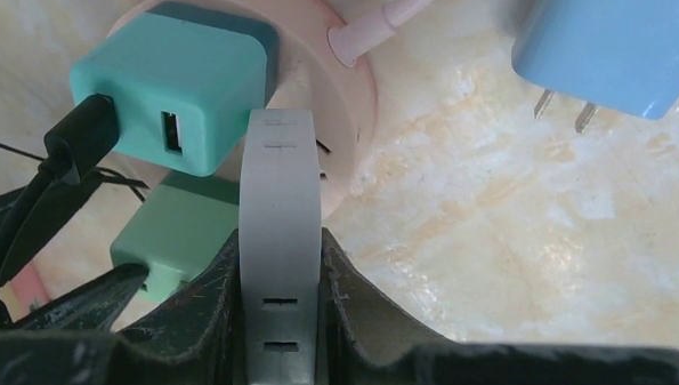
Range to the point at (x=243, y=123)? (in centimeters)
12.9 cm

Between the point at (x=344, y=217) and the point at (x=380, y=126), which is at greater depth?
the point at (x=344, y=217)

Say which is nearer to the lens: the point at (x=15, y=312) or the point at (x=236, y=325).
the point at (x=236, y=325)

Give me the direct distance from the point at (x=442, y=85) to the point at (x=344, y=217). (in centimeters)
7.9 cm

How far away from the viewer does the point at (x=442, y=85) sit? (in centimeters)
17.2 cm

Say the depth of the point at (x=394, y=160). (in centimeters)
19.8 cm

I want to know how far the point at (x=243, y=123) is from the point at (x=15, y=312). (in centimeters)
29.2 cm

